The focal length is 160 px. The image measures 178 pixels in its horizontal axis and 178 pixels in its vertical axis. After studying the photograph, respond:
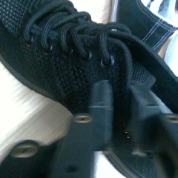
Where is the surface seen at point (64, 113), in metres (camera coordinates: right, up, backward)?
(-0.028, -0.028, -0.189)

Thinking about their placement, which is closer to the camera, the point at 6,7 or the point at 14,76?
the point at 6,7

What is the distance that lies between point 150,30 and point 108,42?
0.06 m

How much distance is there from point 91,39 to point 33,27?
0.209ft

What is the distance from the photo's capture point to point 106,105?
80mm

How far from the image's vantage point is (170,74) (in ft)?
0.34

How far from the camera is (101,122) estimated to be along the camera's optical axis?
74 millimetres

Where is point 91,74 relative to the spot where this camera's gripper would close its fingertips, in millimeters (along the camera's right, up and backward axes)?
(-18, 19, -11)

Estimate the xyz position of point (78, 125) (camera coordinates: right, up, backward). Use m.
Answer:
(-0.004, -0.016, -0.069)

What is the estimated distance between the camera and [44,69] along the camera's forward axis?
14.9 cm

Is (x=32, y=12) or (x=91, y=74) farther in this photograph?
(x=32, y=12)

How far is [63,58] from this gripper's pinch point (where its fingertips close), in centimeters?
5.7

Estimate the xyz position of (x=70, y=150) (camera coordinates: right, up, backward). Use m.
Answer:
(-0.006, -0.021, -0.056)

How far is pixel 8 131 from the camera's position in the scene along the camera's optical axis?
0.577 feet

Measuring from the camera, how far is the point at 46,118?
0.605ft

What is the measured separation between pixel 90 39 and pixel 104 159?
0.13 meters

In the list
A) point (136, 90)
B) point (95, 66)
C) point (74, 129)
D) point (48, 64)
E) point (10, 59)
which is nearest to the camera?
point (74, 129)

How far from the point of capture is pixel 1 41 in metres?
0.17

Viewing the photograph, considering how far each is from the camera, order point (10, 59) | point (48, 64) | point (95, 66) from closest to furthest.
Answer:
point (95, 66), point (48, 64), point (10, 59)

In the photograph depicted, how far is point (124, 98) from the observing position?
0.352ft

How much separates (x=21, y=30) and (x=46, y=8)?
1.23 inches

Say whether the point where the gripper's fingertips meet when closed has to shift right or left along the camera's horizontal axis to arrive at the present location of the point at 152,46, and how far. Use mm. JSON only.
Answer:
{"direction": "right", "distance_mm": 47}

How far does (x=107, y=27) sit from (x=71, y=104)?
0.07 metres

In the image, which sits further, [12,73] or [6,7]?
[12,73]

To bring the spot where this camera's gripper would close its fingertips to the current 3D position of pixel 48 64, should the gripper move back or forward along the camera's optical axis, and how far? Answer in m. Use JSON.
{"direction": "forward", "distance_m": 0.033}

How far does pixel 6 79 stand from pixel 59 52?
91mm

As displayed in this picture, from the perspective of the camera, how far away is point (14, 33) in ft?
0.52
